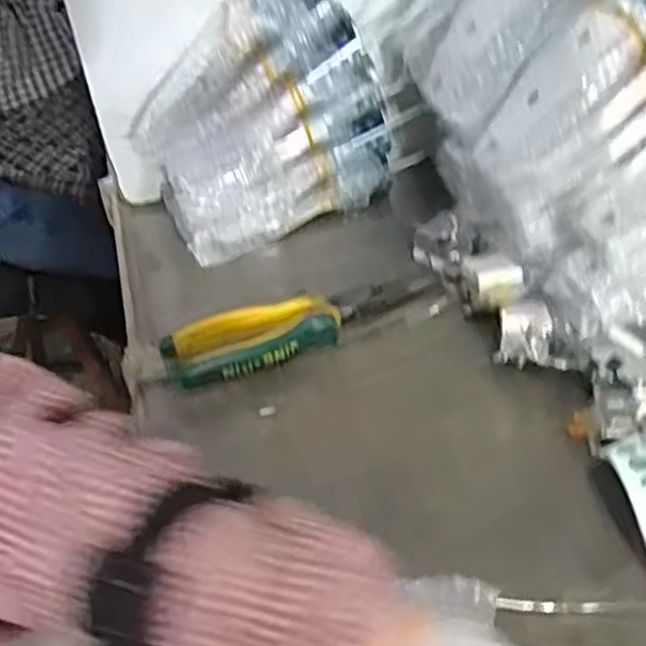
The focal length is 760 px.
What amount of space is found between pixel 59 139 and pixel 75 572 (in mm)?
814

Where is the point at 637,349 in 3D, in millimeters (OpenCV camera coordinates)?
(180, 16, 433)

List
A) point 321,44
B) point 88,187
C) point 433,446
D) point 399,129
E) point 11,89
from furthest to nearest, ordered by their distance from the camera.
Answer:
1. point 88,187
2. point 11,89
3. point 399,129
4. point 321,44
5. point 433,446

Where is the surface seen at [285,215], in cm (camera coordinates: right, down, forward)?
(-2.8, -7.9, 57.9)

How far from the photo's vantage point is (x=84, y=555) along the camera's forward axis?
10.24 inches

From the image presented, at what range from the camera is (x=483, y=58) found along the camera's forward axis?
493mm

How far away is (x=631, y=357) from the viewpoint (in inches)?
16.91

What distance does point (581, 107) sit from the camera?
1.431ft

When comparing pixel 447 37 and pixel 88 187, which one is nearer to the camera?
pixel 447 37

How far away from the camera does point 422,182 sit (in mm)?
605

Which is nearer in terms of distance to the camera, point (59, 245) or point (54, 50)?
point (54, 50)

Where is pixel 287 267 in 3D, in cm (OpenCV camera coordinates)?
(-2.9, -4.3, 61.9)

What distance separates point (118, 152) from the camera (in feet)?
2.027

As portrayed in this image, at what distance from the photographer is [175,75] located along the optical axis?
547 mm

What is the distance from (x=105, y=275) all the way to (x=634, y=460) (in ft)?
2.751

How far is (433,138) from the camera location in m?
0.590

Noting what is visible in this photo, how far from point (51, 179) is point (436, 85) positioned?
634mm

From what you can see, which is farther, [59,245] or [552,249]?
[59,245]

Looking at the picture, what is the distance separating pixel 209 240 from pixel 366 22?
195 millimetres

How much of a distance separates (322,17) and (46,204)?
566mm

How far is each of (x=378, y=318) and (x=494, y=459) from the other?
0.131 meters

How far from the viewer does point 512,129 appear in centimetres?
46.6

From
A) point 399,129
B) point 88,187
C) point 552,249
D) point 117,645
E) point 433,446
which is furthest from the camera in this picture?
point 88,187
